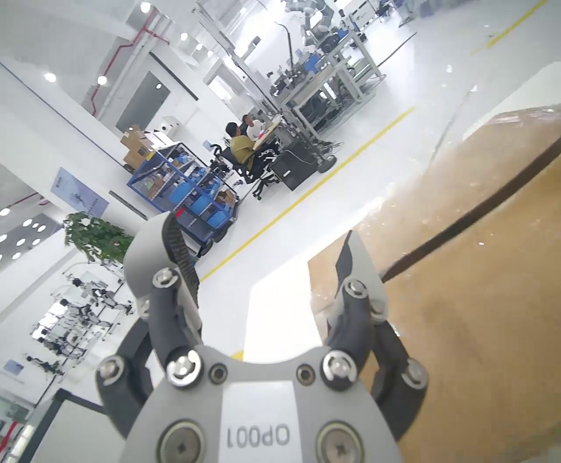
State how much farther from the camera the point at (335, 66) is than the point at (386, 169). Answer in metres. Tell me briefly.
Something like 1.12m.
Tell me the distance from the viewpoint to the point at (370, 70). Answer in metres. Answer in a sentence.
The camera is 3.05m from the point at (370, 70).
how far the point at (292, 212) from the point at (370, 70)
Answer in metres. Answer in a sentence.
The distance is about 2.66m.
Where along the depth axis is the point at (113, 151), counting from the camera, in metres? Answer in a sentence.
I'd say 3.47m.
